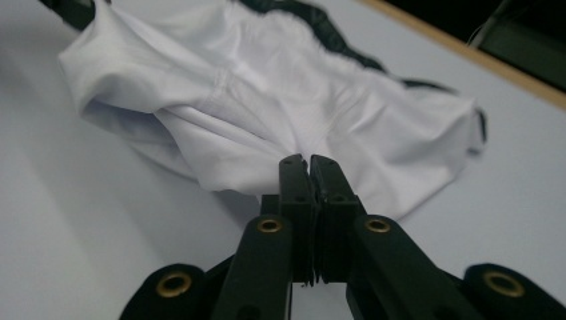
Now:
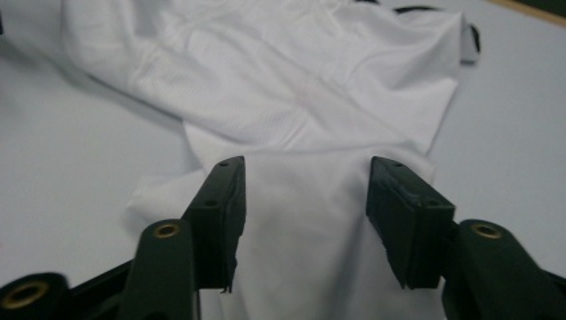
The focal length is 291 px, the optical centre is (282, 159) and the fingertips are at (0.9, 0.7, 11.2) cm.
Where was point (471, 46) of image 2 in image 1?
[478, 134]
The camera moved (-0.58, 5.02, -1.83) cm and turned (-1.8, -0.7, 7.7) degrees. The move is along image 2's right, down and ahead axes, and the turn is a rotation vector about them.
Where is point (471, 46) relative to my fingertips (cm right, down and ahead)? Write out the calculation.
Match in image 1: (478, 134)
Lens distortion: small
Corrected for the turn = (478, 134) rotated by (1.8, 0.7, -7.7) degrees = (478, 98)
Disparity in y = 98 - 46 = 52 px
Pixels from centre = 98 - 159 = -61 px
Depth = (focal length * move down - pixels from centre * move ahead) / disparity = (291 * 5.02 - (-61) * (-1.83)) / 52 = (1460.82 - 111.63) / 52 = 1349.19 / 52 = 25.9 cm
Right of the camera: about 17.0 cm
Down from the camera: about -10.3 cm
From the fingertips = (right, down, depth) - fingertips = (17.0, -10.3, 25.9) - (0.9, 0.7, 11.2) = (16.1, -11.0, 14.7) cm
Would the fingertips close on that exact spot? no
